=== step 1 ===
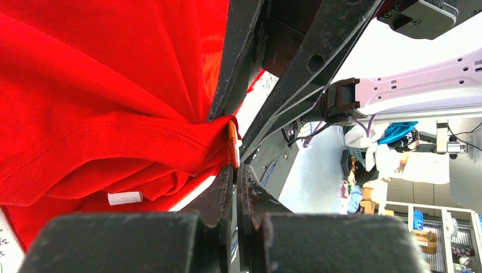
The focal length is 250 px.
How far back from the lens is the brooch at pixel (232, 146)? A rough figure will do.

approx. 6 inches

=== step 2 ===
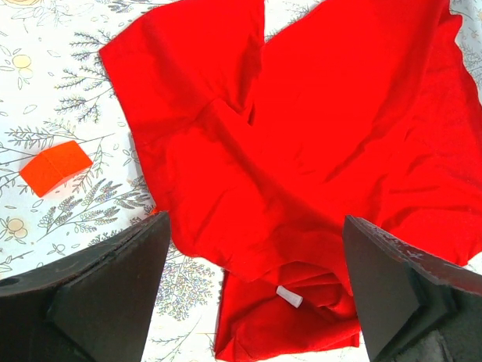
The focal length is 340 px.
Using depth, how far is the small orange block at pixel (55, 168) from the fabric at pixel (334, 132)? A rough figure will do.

approx. 11 inches

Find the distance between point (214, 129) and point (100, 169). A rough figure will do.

approx. 4 inches

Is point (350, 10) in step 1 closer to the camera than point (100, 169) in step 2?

yep

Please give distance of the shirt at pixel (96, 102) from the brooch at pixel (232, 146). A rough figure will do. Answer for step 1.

approx. 4 inches

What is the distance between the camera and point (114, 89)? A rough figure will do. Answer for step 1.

approx. 6 inches

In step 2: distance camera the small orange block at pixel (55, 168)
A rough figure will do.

approx. 10 inches

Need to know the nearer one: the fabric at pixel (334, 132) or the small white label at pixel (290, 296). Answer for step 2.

the small white label

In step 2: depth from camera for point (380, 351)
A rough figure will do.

approx. 4 inches

